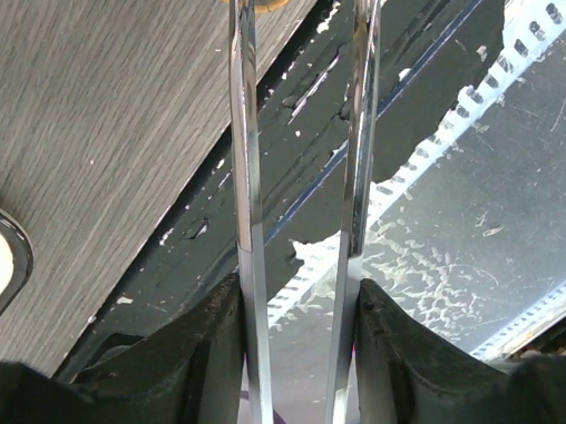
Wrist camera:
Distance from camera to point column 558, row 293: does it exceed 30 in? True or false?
false

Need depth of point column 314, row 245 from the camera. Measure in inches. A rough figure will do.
13 in

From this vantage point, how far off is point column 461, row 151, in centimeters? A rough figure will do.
30 cm

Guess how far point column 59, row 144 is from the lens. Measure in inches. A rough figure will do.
8 in

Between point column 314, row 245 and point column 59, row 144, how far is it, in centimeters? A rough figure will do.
17 cm

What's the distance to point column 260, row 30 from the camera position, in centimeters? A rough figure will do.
20 cm

